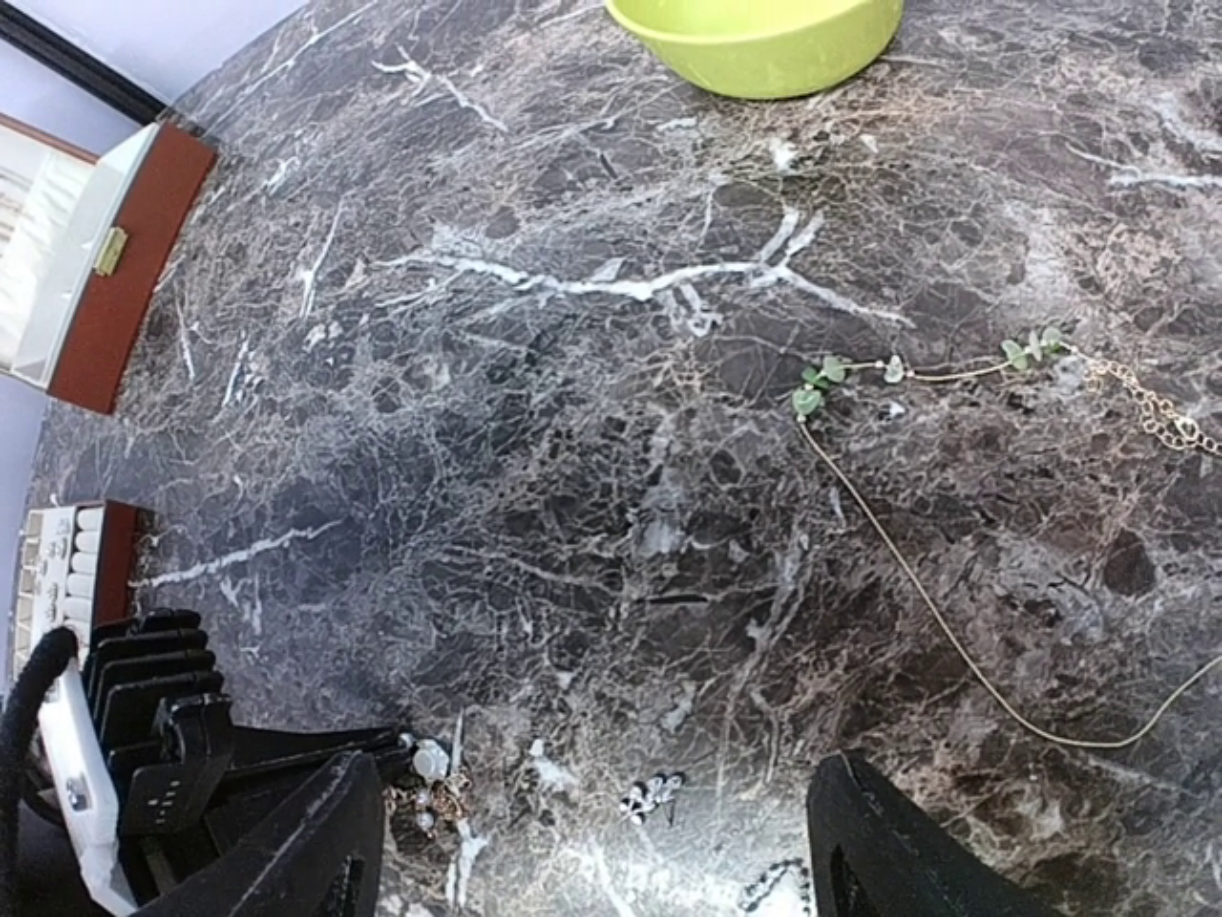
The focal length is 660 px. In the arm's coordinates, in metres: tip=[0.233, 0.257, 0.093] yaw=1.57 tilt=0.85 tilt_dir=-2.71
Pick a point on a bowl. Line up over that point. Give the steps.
Bowl: at (745, 48)
Where the gripper would land: (730, 732)
Gap right in the picture ≈ 0.034 m
Gap up in the picture ≈ 0.188 m
Picture right, in the arm's axes = (cos(yaw), sin(yaw)) = (cos(1.57), sin(1.57)) = (0.001, 1.000)
Picture up, in the arm's axes = (-sin(yaw), cos(yaw)) = (-1.000, 0.001)
Move = gap right * picture right + gap up * picture up = 0.034 * (0.001, 1.000) + 0.188 * (-1.000, 0.001) = (-0.188, 0.034) m
Target = tip + move = (0.233, 0.257) + (-0.188, 0.034) = (0.045, 0.291) m
Length of the move = sqrt((-0.188)^2 + 0.034^2) = 0.191 m
Lined up to begin with (within 0.02 m)? 0.191 >= 0.02, so no
